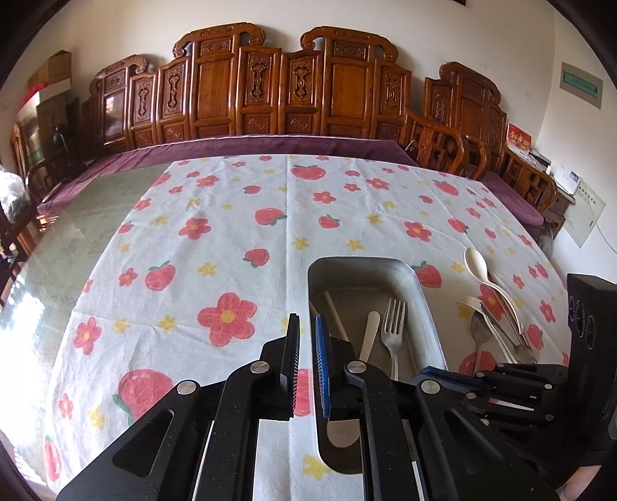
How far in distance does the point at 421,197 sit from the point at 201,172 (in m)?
0.522

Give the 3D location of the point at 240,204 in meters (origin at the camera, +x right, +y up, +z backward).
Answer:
(-0.122, 0.106, -0.410)

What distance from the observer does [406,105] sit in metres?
1.006

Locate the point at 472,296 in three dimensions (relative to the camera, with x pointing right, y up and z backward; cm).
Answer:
(24.9, -5.2, -29.5)

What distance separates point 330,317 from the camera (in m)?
0.261

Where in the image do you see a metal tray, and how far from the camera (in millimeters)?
(411, 310), 248 millimeters

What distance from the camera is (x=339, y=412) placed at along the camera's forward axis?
66 mm

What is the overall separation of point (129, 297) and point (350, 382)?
0.313 m

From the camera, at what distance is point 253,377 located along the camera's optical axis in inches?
2.88

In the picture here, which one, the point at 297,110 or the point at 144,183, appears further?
the point at 297,110

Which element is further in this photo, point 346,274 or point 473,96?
point 473,96

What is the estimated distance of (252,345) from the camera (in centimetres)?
23.3

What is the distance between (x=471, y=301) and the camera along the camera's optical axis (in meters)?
0.272

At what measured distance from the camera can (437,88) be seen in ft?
3.085

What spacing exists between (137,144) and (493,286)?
167.0 centimetres

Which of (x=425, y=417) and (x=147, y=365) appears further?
(x=147, y=365)

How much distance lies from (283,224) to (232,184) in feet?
0.592

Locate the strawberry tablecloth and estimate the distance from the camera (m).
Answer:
(231, 251), 0.326 m

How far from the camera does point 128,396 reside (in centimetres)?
16.7
